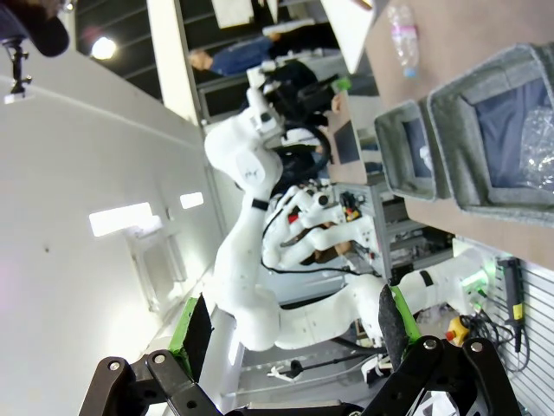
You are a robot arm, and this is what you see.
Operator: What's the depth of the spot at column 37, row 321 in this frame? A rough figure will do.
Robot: 4 feet
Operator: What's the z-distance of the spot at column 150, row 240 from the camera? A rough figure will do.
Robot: 9 feet
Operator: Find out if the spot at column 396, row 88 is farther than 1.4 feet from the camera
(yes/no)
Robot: yes
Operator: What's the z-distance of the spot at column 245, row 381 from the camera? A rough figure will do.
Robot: 13 feet
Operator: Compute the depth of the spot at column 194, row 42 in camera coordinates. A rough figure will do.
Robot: 18 feet
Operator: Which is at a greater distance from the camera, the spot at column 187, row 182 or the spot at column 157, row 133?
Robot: the spot at column 187, row 182
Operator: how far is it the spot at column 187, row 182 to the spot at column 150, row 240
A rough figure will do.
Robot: 5 feet
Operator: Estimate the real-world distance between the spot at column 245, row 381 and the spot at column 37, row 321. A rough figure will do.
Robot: 11 feet
